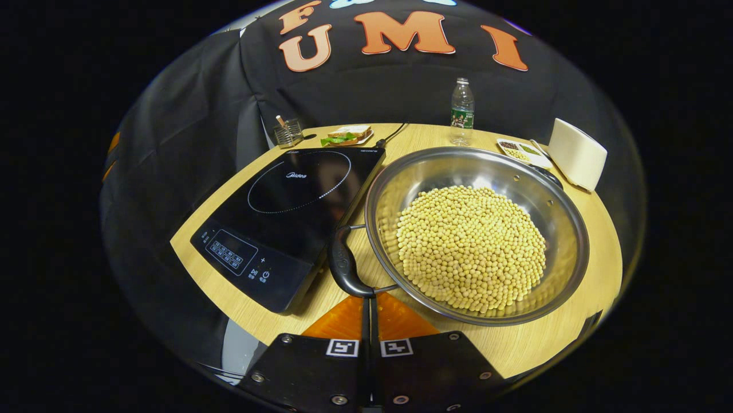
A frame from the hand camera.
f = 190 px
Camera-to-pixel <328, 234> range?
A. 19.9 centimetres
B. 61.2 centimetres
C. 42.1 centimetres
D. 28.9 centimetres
A
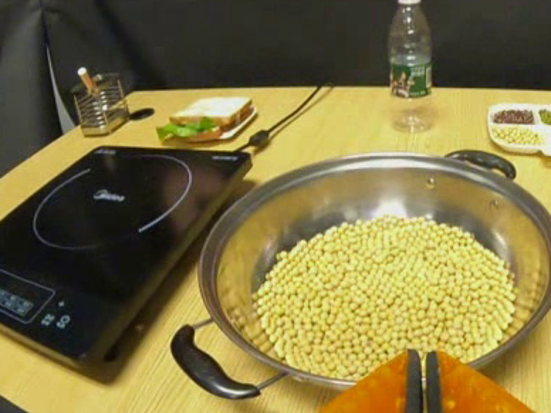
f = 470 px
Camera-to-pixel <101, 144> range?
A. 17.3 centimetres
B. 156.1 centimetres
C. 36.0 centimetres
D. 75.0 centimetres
D
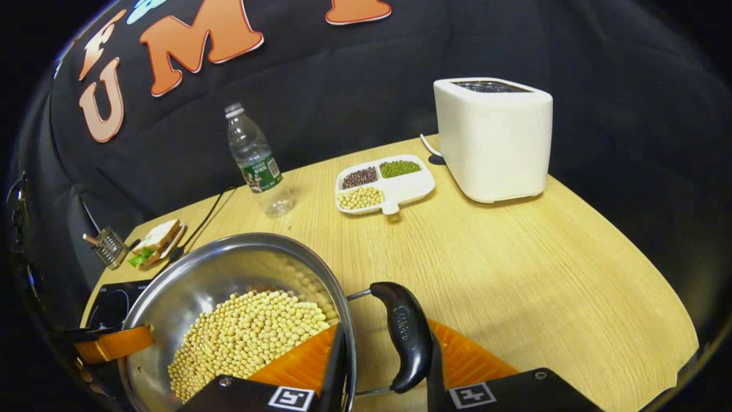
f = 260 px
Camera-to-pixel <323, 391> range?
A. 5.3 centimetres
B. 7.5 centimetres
B
